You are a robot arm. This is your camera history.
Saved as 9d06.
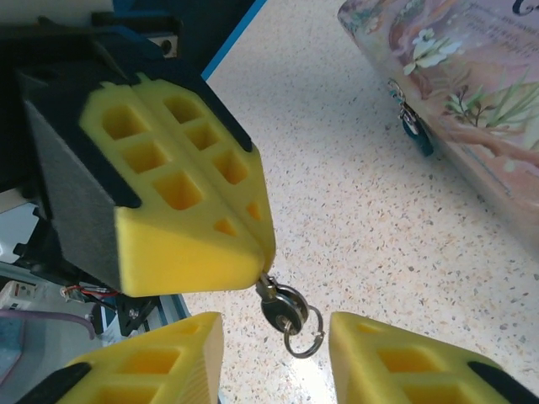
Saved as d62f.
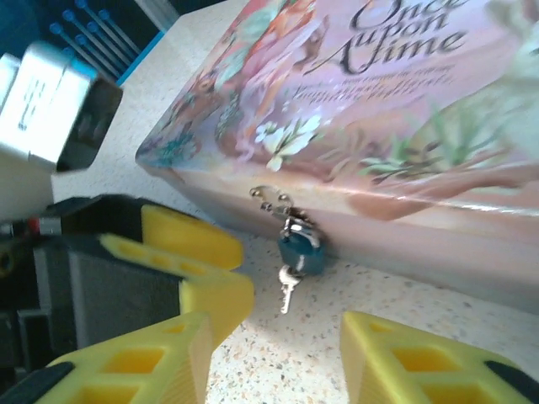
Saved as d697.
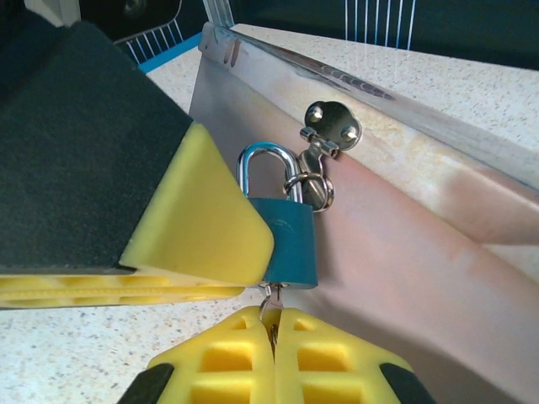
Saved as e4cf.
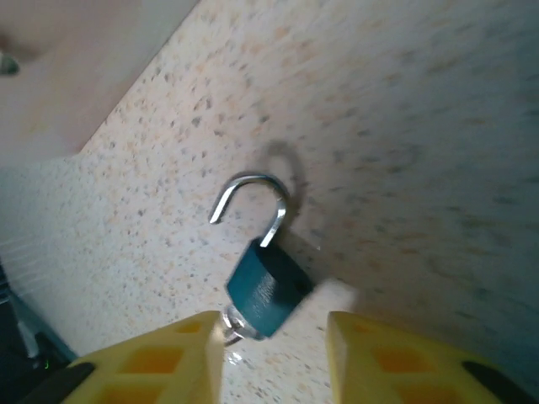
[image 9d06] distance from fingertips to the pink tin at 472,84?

6.4 inches

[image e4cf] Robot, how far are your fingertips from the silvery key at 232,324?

1.7 inches

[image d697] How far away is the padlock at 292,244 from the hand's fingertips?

1.0 inches

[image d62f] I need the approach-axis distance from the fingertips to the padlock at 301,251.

2.7 inches

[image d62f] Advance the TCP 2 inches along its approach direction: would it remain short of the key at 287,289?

Yes

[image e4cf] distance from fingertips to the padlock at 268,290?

0.4 inches

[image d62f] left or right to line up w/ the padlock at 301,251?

Right

